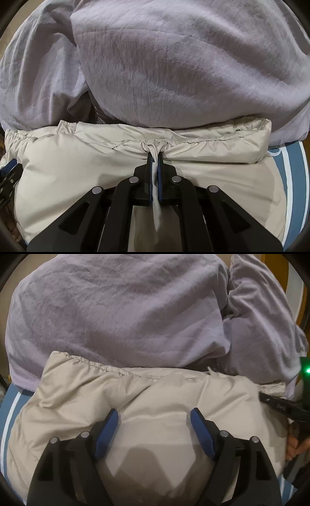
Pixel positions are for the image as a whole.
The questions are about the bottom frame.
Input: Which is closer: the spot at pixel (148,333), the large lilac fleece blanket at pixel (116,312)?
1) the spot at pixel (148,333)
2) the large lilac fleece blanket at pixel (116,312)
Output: 2
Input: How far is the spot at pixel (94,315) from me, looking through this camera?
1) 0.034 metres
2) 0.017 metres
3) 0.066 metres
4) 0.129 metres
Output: 4
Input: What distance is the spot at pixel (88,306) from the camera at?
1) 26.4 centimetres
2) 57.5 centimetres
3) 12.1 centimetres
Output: 3
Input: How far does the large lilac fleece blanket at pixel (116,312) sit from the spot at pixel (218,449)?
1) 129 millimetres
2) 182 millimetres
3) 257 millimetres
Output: 2
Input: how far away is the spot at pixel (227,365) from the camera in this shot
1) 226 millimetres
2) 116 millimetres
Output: 1
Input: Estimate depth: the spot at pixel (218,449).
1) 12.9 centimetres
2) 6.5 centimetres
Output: 2
